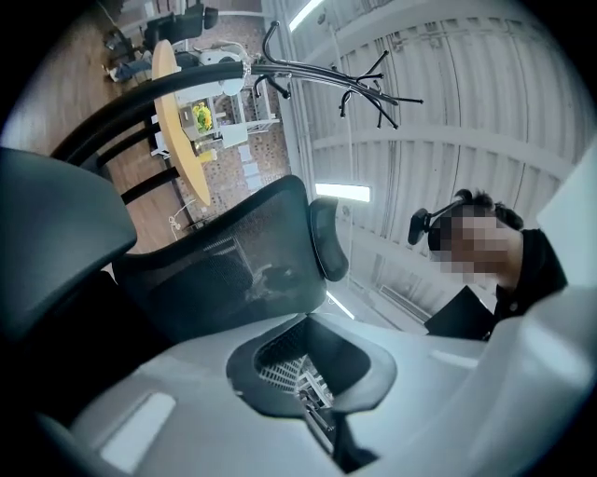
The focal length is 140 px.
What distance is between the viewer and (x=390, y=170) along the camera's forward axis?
5.323ft

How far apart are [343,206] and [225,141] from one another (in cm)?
180.6

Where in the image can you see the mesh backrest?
[224,270]

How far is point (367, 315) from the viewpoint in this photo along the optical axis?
9.222ft

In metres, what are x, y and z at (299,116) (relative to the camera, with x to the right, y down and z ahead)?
(-0.029, -2.255, 2.085)

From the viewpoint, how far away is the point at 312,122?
7.464 feet

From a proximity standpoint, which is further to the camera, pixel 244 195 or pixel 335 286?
pixel 335 286

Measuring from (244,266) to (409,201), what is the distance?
2.09 meters

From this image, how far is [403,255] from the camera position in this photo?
1.82 metres

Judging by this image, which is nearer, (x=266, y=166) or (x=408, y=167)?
(x=408, y=167)

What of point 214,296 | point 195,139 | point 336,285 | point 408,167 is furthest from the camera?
point 336,285

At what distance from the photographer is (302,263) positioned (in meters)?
0.49

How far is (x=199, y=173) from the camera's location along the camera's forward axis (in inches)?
26.38

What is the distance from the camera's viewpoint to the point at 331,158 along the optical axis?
2.27 m

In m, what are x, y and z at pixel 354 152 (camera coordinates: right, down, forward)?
(0.848, -1.398, 1.945)

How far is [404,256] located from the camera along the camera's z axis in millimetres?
1805

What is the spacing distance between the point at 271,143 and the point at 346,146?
134.9 centimetres

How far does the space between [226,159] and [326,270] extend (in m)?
2.50
